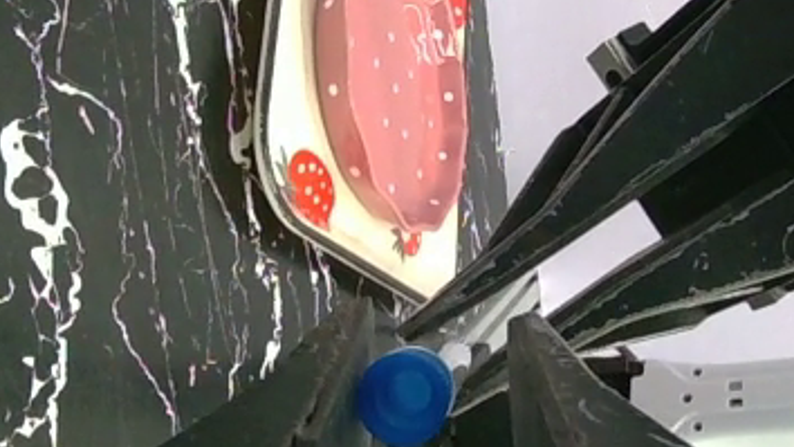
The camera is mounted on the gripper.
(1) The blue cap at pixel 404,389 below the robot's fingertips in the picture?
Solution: Yes.
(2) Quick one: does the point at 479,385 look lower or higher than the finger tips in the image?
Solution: Lower.
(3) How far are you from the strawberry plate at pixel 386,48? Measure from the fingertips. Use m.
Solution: 0.415 m.
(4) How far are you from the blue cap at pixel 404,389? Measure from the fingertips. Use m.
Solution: 0.028 m.
